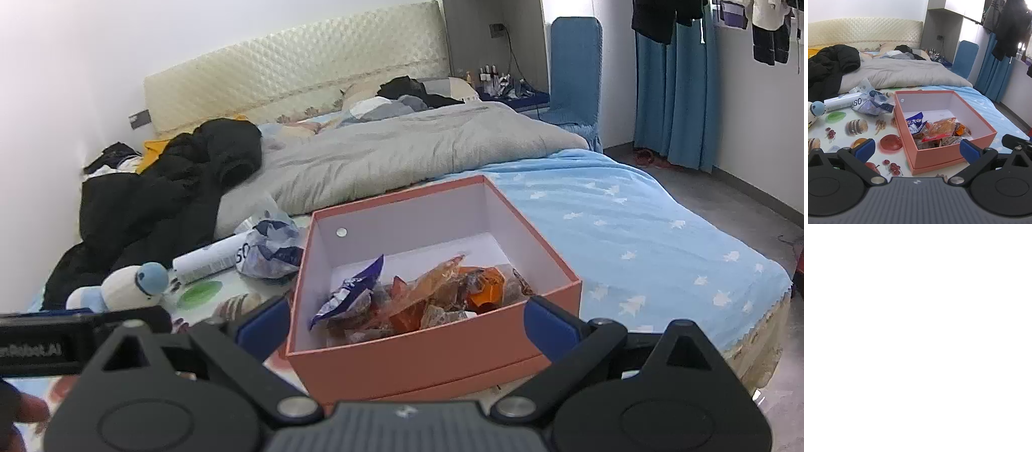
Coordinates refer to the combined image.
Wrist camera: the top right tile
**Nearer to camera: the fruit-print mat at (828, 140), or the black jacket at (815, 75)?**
The fruit-print mat.

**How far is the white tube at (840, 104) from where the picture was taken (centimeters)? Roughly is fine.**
56 cm.

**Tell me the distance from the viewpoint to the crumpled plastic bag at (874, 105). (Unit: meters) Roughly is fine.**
0.52 m.

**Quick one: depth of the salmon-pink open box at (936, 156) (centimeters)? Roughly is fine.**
36 cm.

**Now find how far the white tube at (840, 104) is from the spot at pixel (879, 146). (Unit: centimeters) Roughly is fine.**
30 cm.

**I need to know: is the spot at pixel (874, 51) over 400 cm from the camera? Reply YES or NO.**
NO.

